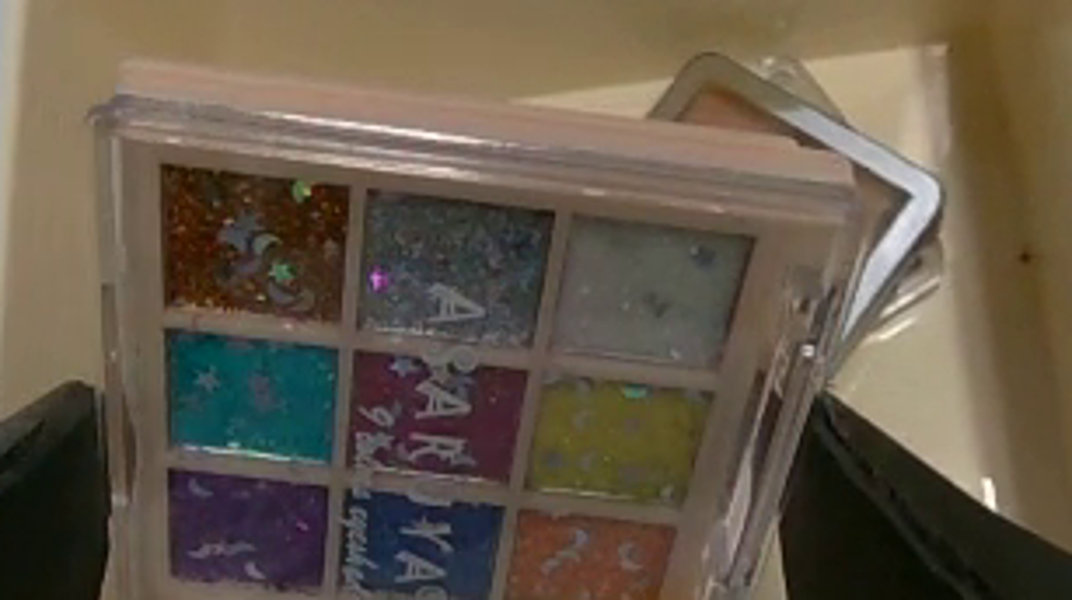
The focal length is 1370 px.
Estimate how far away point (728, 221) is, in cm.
12.2
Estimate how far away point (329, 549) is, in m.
0.15
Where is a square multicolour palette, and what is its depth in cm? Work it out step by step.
Location: (462, 371)
Opposite edges: (113, 352), (797, 431)
Span in the image = √((797 − 113)² + (431 − 352)²) = 689 px
Real span ≈ 6.8 cm
Distance from the camera = focal length × real span / span in the image = 1370 × 6.8 / 689 = 13.5 cm
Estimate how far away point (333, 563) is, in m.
0.15
